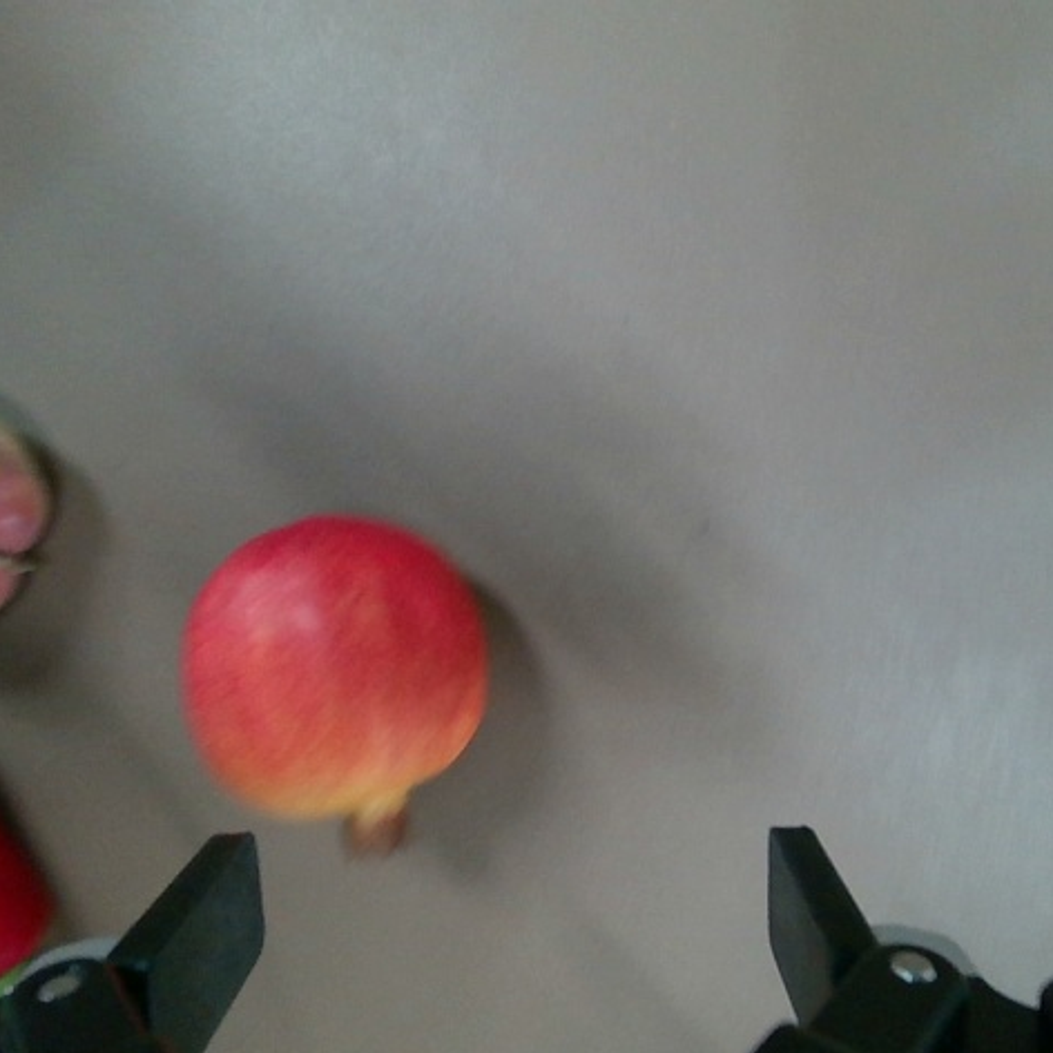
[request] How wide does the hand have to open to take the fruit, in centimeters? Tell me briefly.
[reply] About 7.7 centimetres across.
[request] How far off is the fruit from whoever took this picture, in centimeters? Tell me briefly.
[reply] 19.7 centimetres or so.
